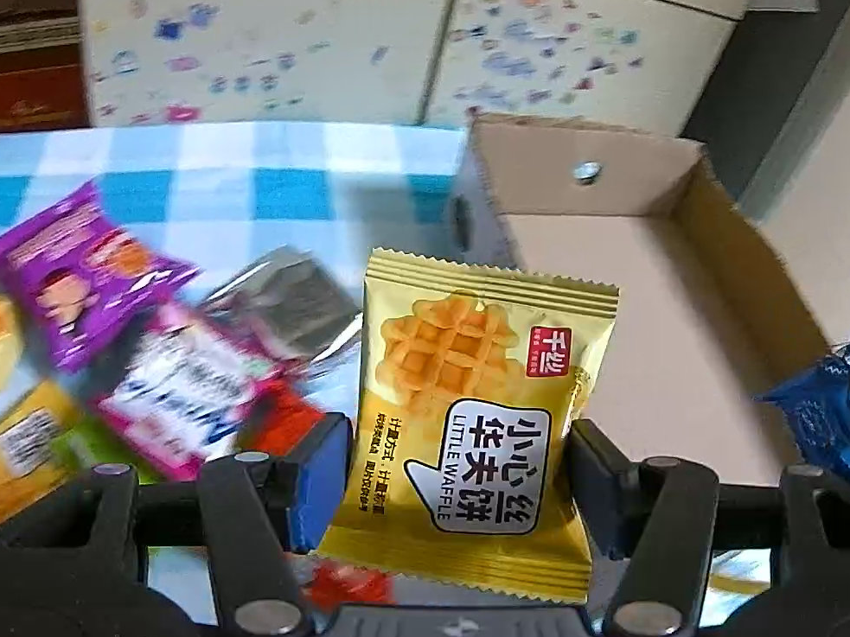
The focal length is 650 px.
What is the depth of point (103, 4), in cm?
35.7
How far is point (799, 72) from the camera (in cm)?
52.8
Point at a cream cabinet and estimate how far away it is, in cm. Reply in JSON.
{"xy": [393, 35], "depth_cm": 44.2}
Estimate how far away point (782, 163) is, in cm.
55.2
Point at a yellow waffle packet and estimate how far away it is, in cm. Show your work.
Position in the image: (470, 423)
Edge pixels: (451, 581), (503, 269)
Apparent size = sqrt((503 - 451)^2 + (581 - 269)^2) = 316 px
Actual size ≈ 7.2 cm
Distance = focal length * actual size / apparent size = 650 * 7.2 / 316 = 14.8 cm
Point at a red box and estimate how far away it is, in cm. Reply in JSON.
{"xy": [8, 35], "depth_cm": 48.4}
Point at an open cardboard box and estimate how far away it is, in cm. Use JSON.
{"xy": [661, 294], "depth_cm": 42.1}
